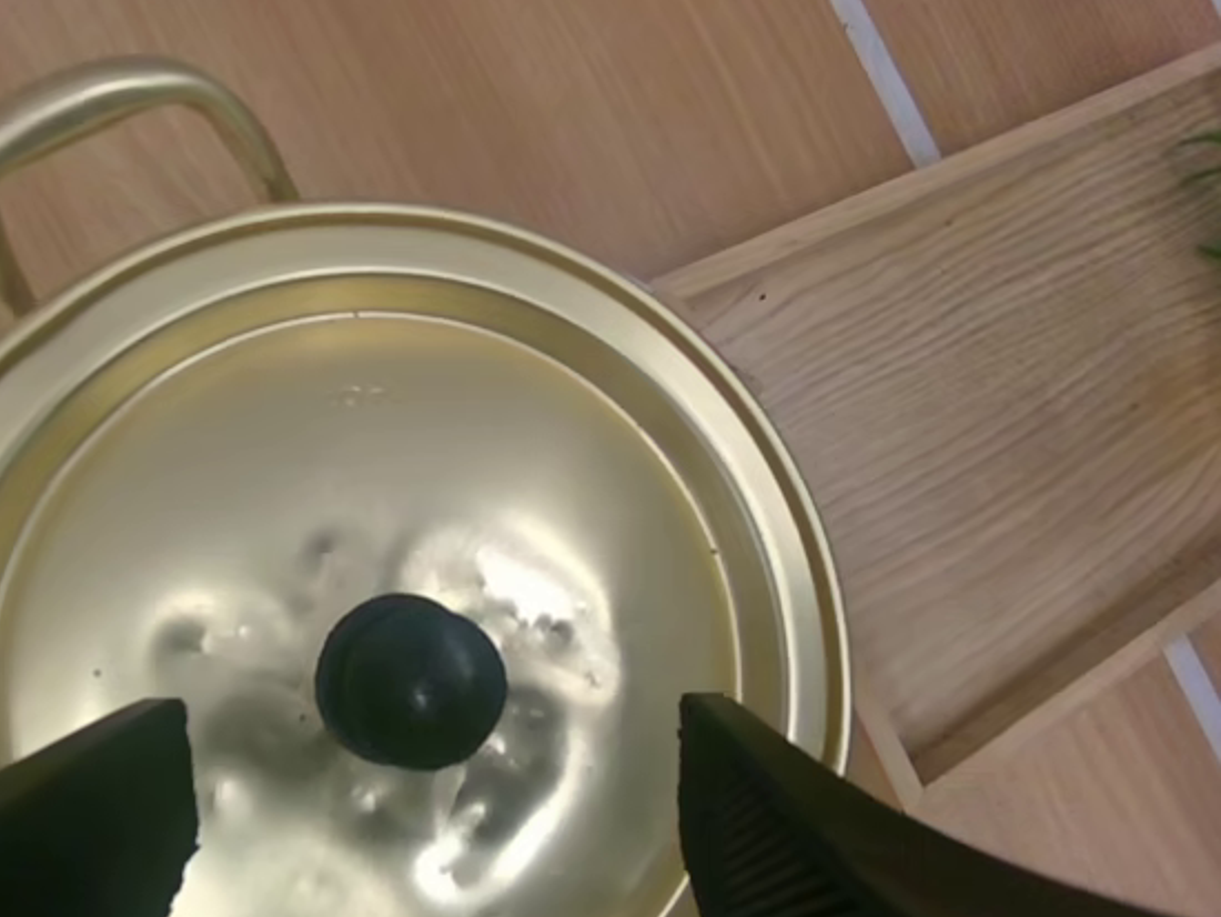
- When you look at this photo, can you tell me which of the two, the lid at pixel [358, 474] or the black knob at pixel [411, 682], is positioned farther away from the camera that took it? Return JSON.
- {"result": "lid"}
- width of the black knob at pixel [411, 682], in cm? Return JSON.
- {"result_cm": 2.9}
